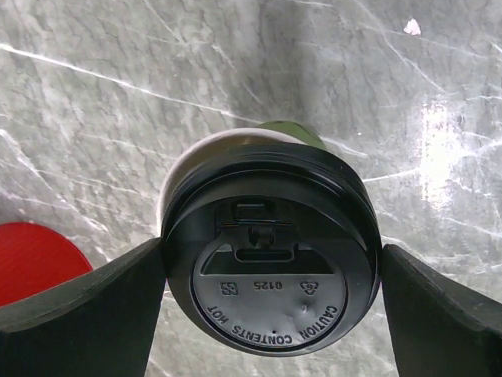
How far is the black lid @ column 271, row 249 from the end of the gripper fingers? (Unit: centimetres) Just the number.
Answer:
1.2
